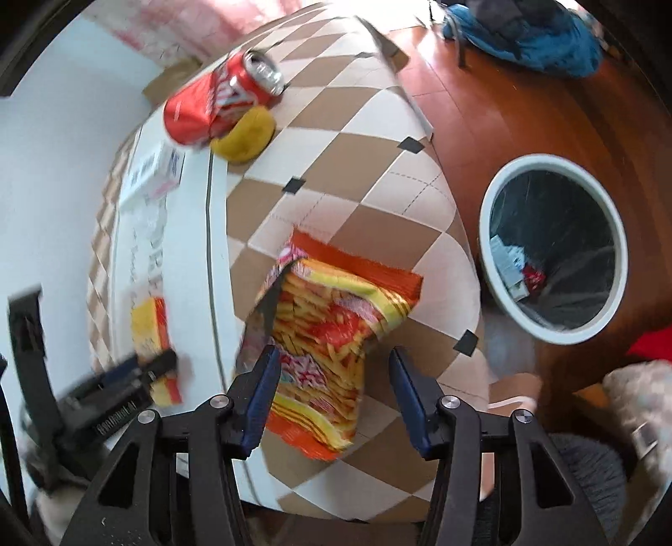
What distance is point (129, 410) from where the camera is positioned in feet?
0.44

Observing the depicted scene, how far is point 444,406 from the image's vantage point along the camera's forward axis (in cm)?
7.1

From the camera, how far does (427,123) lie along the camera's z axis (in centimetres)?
53.2

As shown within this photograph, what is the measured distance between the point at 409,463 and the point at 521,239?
0.49 metres

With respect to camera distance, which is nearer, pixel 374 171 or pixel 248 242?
pixel 374 171

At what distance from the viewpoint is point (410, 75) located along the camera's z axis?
0.60 m

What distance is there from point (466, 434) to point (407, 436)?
0.246 ft

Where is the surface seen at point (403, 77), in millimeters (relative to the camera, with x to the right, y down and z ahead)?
(224, -669, 610)

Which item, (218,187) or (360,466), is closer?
(360,466)

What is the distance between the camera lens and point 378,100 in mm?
149

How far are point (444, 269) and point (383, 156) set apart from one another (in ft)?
0.25

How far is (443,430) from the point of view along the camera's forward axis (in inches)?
2.59

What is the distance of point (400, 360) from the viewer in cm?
10.1

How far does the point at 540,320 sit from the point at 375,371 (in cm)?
25.3

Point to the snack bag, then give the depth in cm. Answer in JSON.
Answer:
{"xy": [332, 336], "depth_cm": 10.6}

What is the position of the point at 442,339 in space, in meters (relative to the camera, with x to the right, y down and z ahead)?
(0.055, 0.027, 0.121)

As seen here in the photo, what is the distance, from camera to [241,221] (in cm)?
17.7

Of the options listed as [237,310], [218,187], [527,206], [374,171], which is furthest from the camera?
[527,206]
